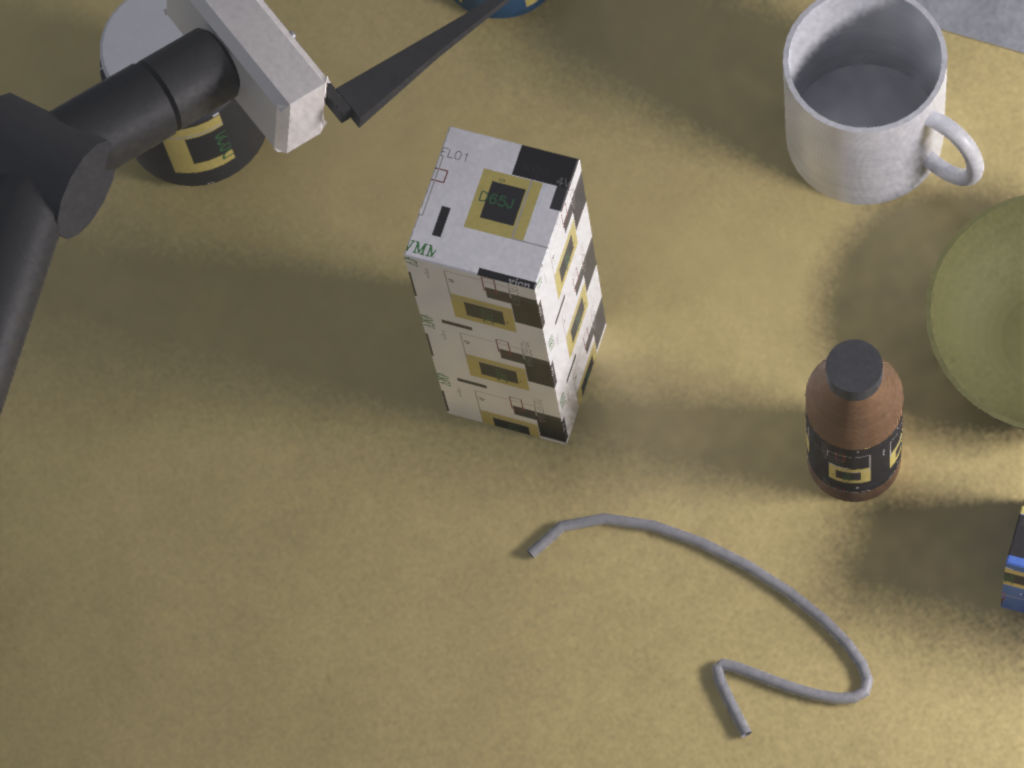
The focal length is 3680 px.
Judging by eye, the box at pixel (508,283) is 6.1 feet from the camera.
The depth offset of the surface at (936,0) relative to the bottle at pixel (854,422) is 3.1 feet.
The surface at (189,730) lies at roughly 6.7 feet from the camera.
The estimated distance from the mug at pixel (870,89) to the box at pixel (508,283) is 1.2 feet.
The z-distance from the camera to the surface at (935,339) is 6.7 feet.
